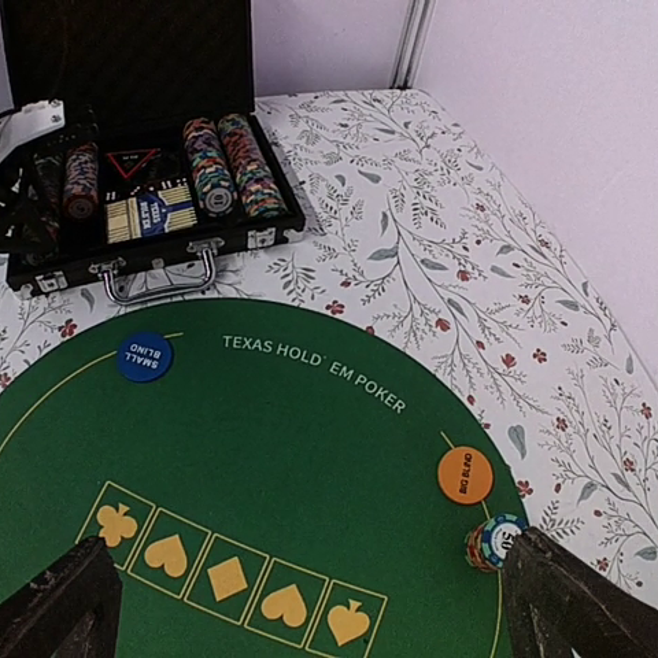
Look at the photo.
How far to the left or right of where the gripper is pointing is the orange button seen at 465,476, in centimetres? Format: JSON Positive means right.
Answer:
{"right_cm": 12.9}
